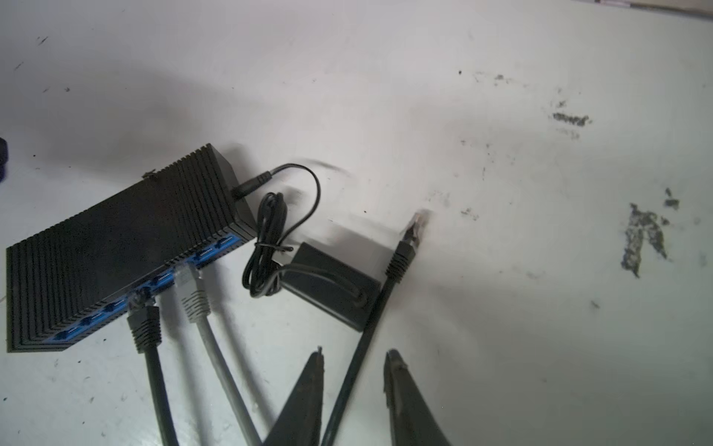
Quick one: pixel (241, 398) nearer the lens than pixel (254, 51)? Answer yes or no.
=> Yes.
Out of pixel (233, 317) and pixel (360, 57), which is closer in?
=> Closer: pixel (233, 317)
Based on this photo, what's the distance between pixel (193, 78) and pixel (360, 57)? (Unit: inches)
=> Best guess: 6.4 inches.
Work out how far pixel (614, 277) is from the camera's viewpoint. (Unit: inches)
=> Roughly 6.0 inches from the viewpoint.
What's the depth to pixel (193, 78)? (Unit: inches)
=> It's about 9.5 inches away.
